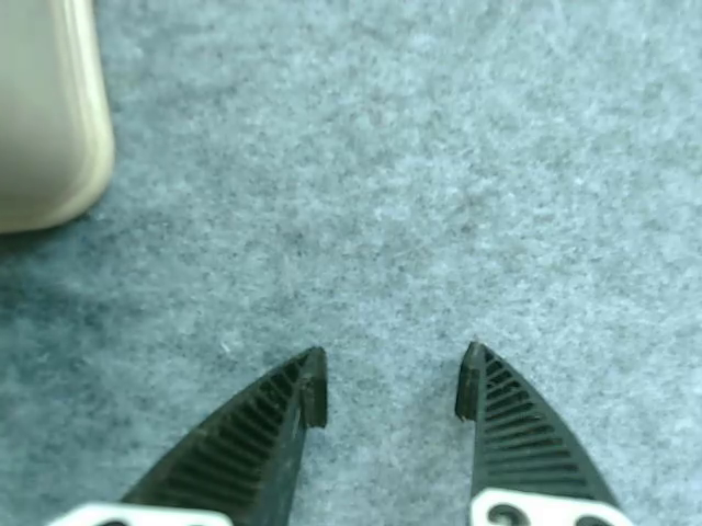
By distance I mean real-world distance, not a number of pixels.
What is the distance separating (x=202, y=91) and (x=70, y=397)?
0.267ft

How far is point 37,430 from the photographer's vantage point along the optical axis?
0.119 metres

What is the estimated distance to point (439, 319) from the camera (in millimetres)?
128

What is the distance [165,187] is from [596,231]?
0.112 meters

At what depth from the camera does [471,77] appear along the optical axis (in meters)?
0.132

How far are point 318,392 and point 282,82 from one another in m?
0.078

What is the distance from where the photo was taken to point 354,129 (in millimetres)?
128

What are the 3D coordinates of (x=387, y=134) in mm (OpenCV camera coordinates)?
(5, -34, 129)

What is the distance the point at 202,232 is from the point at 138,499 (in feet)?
0.219

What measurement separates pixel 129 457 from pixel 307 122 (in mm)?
94

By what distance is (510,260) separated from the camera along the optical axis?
0.131m

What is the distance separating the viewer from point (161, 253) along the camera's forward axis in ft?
0.404

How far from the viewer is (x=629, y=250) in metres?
0.134

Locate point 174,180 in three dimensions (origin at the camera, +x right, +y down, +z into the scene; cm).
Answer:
(-4.8, -2.1, 12.4)

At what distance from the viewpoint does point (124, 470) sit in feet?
0.395

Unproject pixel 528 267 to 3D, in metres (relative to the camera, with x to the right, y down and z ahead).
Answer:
(0.043, 0.001, 0.131)

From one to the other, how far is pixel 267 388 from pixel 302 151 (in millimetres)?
60

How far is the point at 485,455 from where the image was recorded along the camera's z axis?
8.7 centimetres
